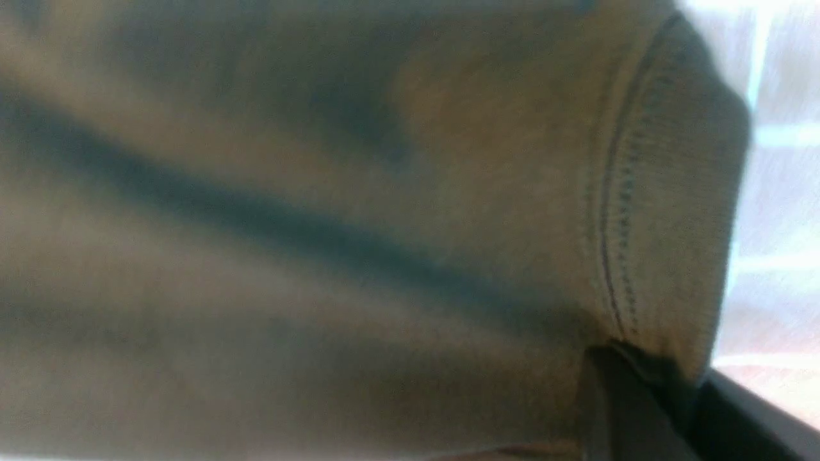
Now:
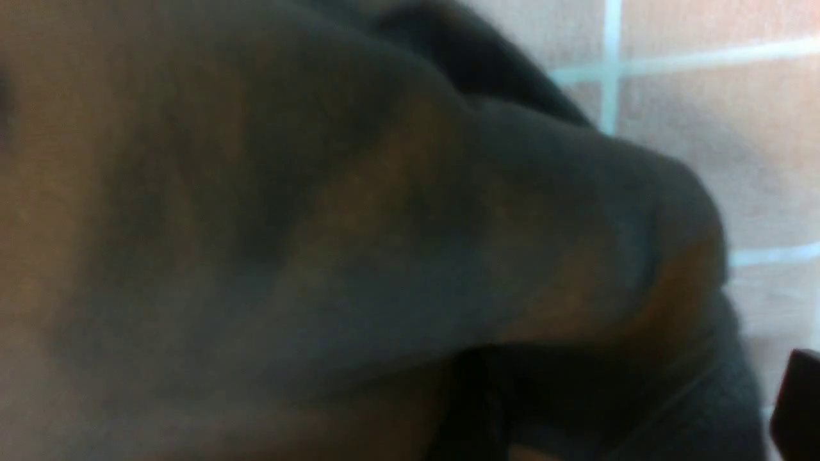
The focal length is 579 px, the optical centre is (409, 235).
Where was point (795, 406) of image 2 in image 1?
on the gripper
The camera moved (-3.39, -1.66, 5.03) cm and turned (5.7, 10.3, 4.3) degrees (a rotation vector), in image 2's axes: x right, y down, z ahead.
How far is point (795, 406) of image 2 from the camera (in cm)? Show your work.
Same point in image 1: it moves with the camera, so can't triangulate
Depth by eye ≈ 11.7 cm
